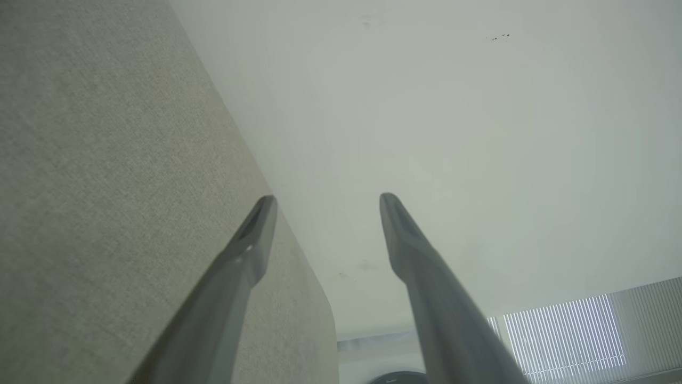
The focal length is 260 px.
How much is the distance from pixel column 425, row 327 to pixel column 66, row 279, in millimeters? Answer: Estimated: 181 millimeters.
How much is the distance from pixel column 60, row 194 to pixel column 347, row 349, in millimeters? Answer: Estimated: 1331 millimeters.
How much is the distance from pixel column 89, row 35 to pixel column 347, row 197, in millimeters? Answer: Estimated: 604 millimeters.
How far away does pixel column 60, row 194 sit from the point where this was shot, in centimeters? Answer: 13.7 centimeters from the camera.
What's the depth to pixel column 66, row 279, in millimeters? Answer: Somewhere near 131 millimeters.
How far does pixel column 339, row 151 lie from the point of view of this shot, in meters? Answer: It's about 0.641 meters away.
